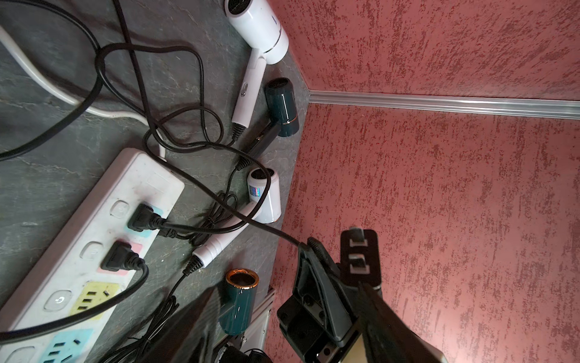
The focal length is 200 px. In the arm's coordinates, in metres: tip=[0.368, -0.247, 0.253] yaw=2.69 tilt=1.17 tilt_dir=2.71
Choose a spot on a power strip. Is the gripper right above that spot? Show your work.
Power strip: pixel (65, 285)
Going straight down, the gripper lands at: (39, 192)
Gap right in the image ≈ -0.021 m (as if seen from straight overhead; perspective puts the point's pixel right of the landing spot)
Gap up in the image ≈ -0.073 m
Image right, in the arm's axes = (cos(yaw), sin(yaw)) = (cos(2.69), sin(2.69)) = (-0.900, 0.436)
Image up, in the arm's axes = (-sin(yaw), cos(yaw)) = (-0.436, -0.900)
Move = gap right × image right + gap up × image up = -0.021 × (-0.900, 0.436) + (-0.073) × (-0.436, -0.900) = (0.051, 0.057) m
Target = tip + move = (0.368, -0.247) + (0.051, 0.057) = (0.419, -0.190) m
Length of the move = √(0.051² + 0.057²) = 0.076 m
Lined up (within 0.02 m)? 0.076 ≥ 0.02, so no
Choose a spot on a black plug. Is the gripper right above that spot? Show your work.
Black plug: pixel (121, 259)
Going straight down, the gripper lands at: (39, 192)
Gap right in the image ≈ 0.016 m
Gap up in the image ≈ -0.070 m
Image right, in the arm's axes = (cos(yaw), sin(yaw)) = (cos(2.69), sin(2.69)) = (-0.900, 0.436)
Image up, in the arm's axes = (-sin(yaw), cos(yaw)) = (-0.436, -0.900)
Move = gap right × image right + gap up × image up = 0.016 × (-0.900, 0.436) + (-0.070) × (-0.436, -0.900) = (0.016, 0.070) m
Target = tip + move = (0.368, -0.247) + (0.016, 0.070) = (0.384, -0.177) m
Length of the move = √(0.016² + 0.070²) = 0.072 m
Lined up (within 0.02 m)? 0.072 ≥ 0.02, so no
